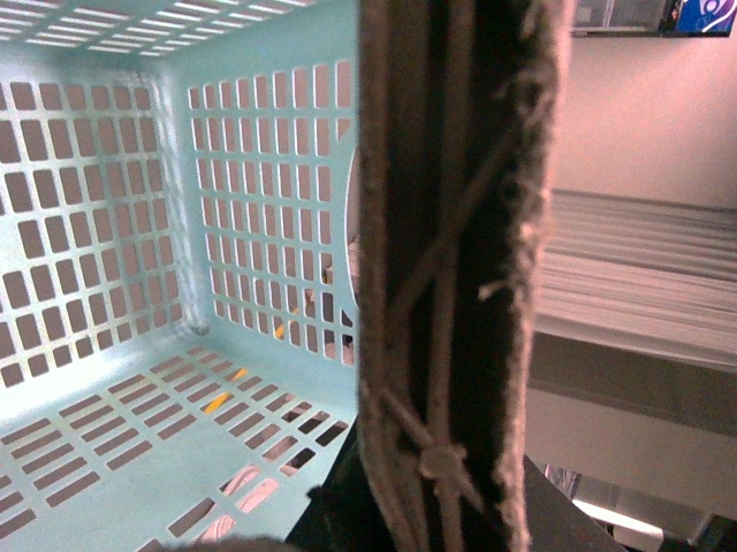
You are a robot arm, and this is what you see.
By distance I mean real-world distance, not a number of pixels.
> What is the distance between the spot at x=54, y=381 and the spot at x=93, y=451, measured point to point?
6.2 cm
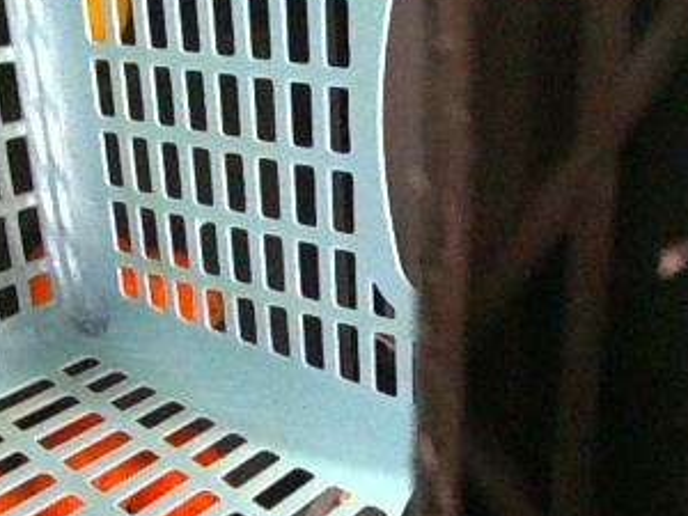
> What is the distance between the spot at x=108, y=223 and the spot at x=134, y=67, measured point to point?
9.7 cm
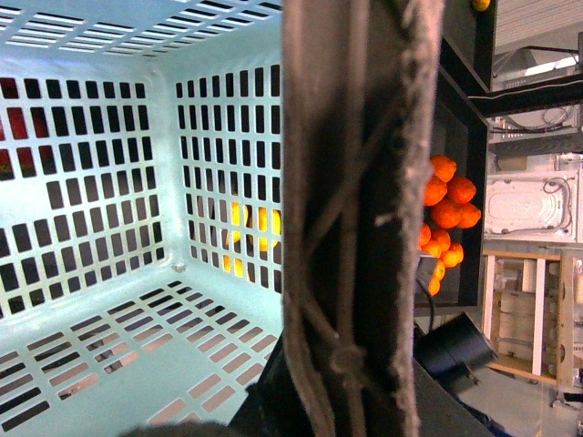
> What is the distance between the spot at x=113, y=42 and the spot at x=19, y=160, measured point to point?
10.8 cm
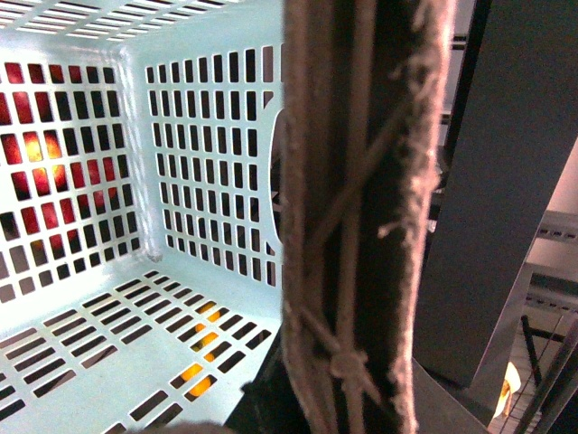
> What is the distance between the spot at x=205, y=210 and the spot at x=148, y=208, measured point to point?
7.2 cm
